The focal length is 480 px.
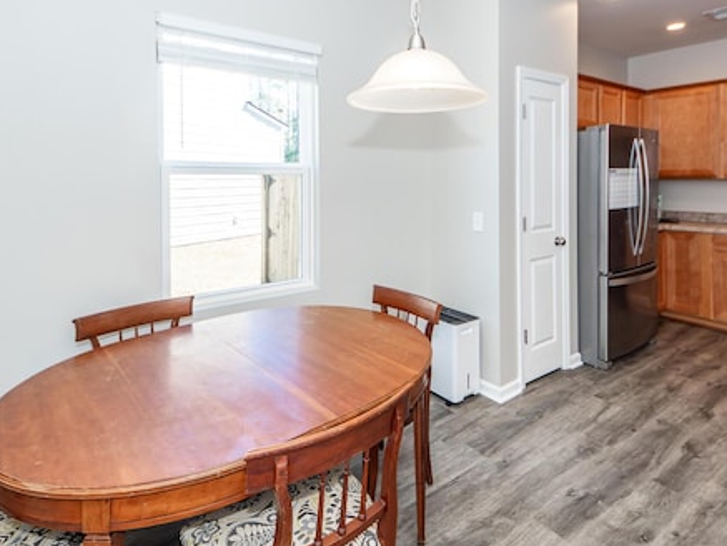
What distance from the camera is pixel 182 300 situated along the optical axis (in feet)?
7.60

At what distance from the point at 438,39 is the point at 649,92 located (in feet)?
9.32

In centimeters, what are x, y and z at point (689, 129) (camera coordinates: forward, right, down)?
(452, 324, -143)

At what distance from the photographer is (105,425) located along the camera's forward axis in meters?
1.36

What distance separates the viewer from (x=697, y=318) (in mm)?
4499

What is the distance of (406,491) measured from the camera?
2330 millimetres

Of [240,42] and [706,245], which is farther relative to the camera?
[706,245]

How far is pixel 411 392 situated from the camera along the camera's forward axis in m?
1.52

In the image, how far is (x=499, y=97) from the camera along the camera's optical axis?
2937mm

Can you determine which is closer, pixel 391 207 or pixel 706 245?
pixel 391 207

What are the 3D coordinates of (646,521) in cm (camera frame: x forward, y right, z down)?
(204, 120, 105)

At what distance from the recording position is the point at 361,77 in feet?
10.0

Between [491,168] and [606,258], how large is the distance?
1213 mm

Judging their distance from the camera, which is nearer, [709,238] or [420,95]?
[420,95]

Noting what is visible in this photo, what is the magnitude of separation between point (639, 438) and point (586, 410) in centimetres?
37

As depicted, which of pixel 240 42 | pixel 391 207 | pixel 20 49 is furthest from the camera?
pixel 391 207

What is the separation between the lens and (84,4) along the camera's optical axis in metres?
2.19

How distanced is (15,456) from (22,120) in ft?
5.08

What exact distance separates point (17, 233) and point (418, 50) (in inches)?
72.7

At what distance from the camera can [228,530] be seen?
1367 mm

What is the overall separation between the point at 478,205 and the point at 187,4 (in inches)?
80.1

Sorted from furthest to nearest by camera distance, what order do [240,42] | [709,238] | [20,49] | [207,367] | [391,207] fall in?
[709,238]
[391,207]
[240,42]
[20,49]
[207,367]

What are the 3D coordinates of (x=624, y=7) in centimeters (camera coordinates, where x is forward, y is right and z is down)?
(363, 210, -213)
